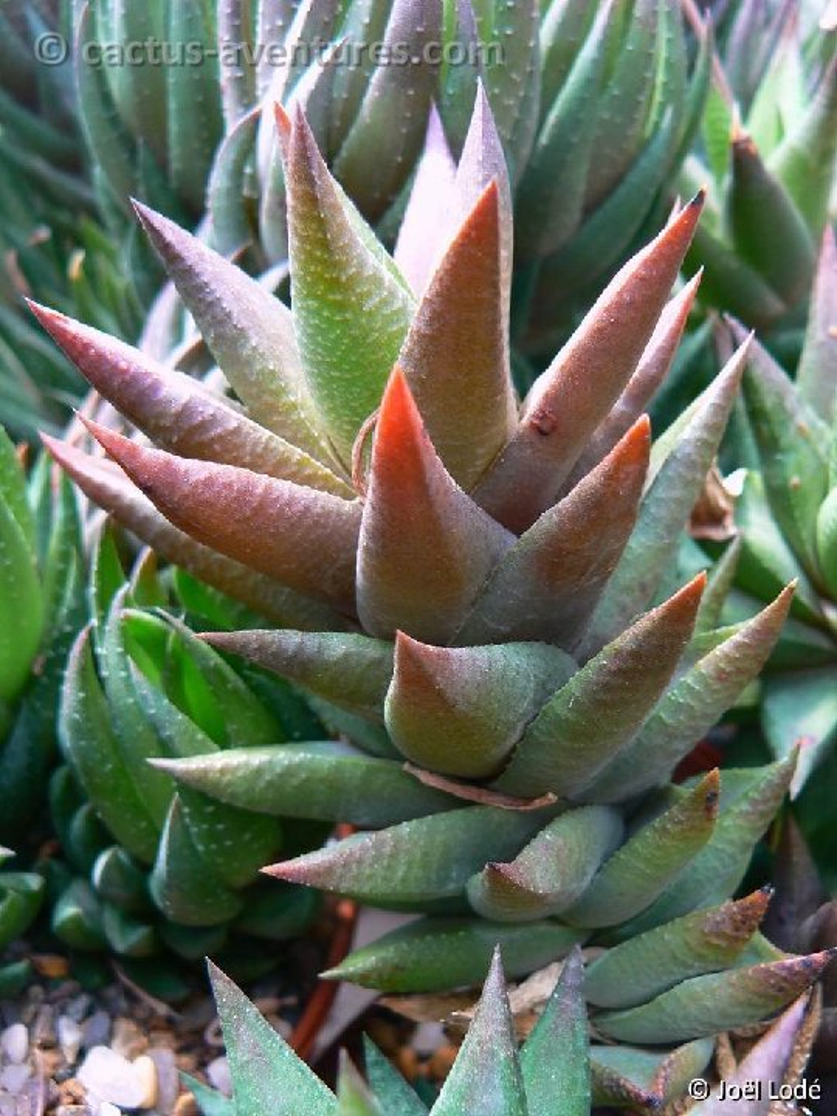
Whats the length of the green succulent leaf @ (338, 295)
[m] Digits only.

0.035

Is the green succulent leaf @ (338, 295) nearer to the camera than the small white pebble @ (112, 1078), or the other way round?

green succulent leaf

